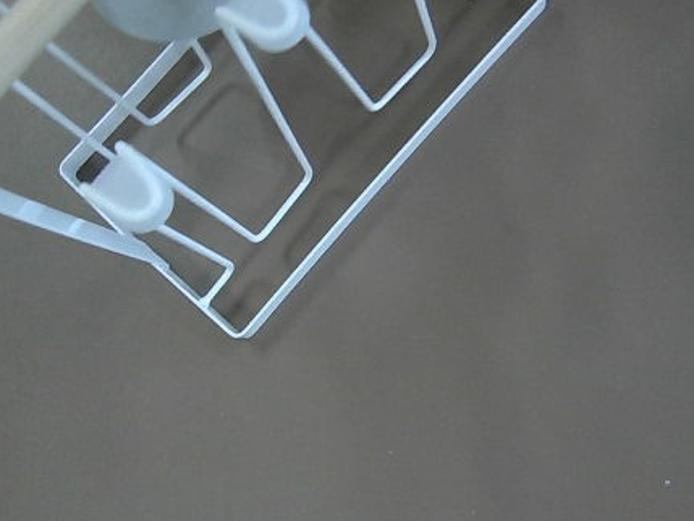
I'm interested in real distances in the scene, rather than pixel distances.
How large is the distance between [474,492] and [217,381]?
13.4cm

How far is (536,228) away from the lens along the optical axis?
13.89 inches

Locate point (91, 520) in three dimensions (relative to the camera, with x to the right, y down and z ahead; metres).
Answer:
(-0.126, 0.128, 0.370)

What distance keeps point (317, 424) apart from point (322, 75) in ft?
0.57

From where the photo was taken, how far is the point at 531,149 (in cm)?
35.8

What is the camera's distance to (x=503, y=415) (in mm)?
344

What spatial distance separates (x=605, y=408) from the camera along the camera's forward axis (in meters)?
0.34

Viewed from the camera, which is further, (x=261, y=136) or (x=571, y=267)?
(x=261, y=136)

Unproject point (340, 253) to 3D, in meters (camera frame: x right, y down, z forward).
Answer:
(-0.003, -0.003, 0.367)

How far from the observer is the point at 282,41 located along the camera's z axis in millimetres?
226

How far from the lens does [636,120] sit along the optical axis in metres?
0.35

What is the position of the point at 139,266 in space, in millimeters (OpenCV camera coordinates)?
(-104, 3, 384)

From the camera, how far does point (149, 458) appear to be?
369mm

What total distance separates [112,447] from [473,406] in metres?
0.18

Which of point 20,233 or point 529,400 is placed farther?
point 20,233

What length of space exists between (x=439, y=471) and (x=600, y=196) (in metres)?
0.15

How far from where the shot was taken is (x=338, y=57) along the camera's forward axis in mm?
380

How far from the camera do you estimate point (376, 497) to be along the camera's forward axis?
0.35m

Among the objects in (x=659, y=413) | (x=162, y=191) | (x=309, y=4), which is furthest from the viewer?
(x=309, y=4)

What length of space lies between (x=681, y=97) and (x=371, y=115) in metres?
0.15

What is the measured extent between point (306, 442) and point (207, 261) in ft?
0.33

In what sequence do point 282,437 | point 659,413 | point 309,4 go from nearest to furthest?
point 659,413
point 282,437
point 309,4
